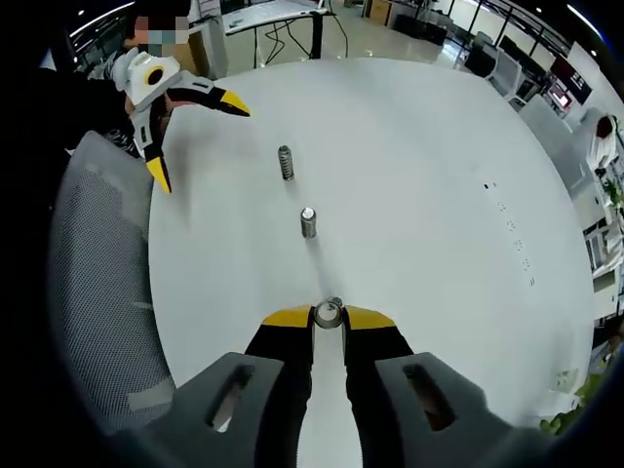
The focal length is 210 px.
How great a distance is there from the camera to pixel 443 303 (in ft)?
0.72

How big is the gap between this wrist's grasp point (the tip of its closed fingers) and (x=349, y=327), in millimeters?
41

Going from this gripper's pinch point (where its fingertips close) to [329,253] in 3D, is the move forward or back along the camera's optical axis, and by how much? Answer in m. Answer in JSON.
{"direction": "forward", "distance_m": 0.117}

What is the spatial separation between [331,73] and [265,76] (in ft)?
0.55

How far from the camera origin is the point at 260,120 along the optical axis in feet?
1.11

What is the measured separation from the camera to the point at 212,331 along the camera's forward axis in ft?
0.63

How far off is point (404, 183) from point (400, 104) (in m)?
0.23

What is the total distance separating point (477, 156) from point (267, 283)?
0.48 m

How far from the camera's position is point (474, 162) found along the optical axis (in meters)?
0.34

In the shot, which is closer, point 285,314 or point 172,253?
point 285,314

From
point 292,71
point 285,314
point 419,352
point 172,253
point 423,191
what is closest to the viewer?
point 285,314

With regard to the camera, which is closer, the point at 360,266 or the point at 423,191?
the point at 360,266

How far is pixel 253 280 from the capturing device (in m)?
0.22

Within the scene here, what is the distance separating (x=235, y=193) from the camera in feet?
0.89

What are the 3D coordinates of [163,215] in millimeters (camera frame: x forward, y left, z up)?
(251, 240, 12)

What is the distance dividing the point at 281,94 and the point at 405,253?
0.39 meters

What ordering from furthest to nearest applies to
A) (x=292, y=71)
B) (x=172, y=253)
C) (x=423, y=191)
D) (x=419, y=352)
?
(x=292, y=71)
(x=423, y=191)
(x=172, y=253)
(x=419, y=352)

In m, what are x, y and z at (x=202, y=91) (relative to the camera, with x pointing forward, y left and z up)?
(0.196, 0.153, 0.173)

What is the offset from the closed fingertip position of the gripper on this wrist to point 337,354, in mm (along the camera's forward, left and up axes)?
(67, -16, -81)

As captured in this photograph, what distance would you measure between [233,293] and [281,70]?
1.726 feet

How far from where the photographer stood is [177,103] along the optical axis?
204 millimetres

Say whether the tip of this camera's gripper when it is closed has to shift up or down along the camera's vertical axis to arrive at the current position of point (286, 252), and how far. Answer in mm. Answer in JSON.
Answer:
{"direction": "up", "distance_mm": 28}

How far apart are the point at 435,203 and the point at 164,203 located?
1.399 ft

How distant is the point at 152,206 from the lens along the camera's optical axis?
257 mm

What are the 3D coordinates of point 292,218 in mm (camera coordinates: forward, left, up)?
(260, 34, 6)

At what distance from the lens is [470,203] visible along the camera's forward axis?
0.29 meters
